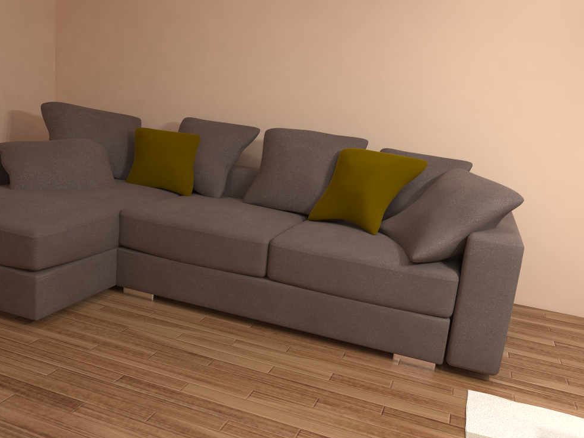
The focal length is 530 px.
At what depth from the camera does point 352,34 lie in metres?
3.99

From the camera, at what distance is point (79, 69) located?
15.9ft

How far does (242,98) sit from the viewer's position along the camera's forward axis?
4376 mm

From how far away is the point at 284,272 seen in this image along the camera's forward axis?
2917mm

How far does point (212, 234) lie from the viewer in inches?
119

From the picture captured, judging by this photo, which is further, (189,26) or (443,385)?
(189,26)

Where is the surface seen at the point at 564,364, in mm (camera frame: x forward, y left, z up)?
(3007, -1552, -829)

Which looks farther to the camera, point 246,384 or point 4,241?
point 4,241

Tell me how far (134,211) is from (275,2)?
2085 millimetres

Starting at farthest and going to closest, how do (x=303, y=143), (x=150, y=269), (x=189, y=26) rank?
(x=189, y=26) → (x=303, y=143) → (x=150, y=269)

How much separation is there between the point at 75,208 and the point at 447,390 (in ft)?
7.42

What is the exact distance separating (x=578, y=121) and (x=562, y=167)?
0.33 meters

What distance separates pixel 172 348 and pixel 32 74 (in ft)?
10.8

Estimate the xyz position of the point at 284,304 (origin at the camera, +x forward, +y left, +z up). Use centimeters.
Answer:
(296, 4, -48)

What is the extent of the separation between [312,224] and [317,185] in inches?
13.3

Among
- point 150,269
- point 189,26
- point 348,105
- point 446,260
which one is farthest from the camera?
point 189,26

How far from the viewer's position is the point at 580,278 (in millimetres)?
3765

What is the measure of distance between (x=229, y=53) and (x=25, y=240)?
94.3 inches

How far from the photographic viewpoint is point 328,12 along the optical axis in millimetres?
4022

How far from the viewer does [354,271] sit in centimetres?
278

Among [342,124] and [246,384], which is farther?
[342,124]

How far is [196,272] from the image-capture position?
3.11 metres

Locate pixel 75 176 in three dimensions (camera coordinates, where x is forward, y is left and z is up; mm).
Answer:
(3476, 1433, 283)
